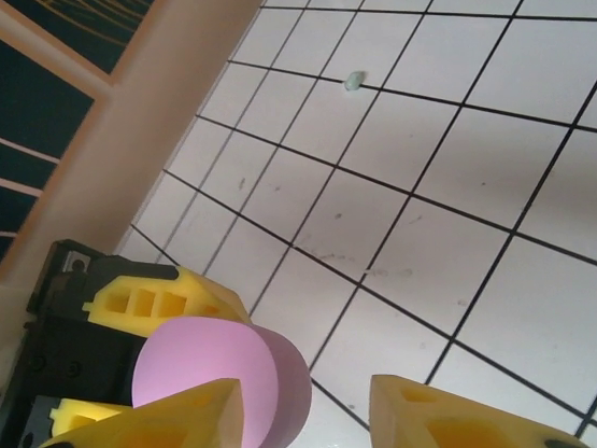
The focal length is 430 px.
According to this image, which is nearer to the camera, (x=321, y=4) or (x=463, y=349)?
(x=463, y=349)

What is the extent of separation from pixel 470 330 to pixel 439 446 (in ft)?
0.989

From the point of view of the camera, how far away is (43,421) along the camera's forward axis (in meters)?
0.153

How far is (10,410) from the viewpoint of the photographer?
15.4 cm

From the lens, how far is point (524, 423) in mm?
66

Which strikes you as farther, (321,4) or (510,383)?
(321,4)

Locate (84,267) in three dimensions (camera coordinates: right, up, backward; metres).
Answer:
(-0.098, -0.020, -0.191)

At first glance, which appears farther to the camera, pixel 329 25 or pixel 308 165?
pixel 329 25

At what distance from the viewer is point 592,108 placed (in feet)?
1.135

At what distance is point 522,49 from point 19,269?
0.721 m

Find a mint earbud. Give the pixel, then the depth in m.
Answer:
(355,81), 0.496 m

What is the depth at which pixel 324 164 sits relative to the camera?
1.597 ft

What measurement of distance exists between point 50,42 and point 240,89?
0.264 metres

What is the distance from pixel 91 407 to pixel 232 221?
15.79 inches

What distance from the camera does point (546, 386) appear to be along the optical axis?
0.292 m

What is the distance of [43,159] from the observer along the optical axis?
621 millimetres

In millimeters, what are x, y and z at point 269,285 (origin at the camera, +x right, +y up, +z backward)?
(-32, -68, -466)

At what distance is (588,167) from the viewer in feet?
1.085
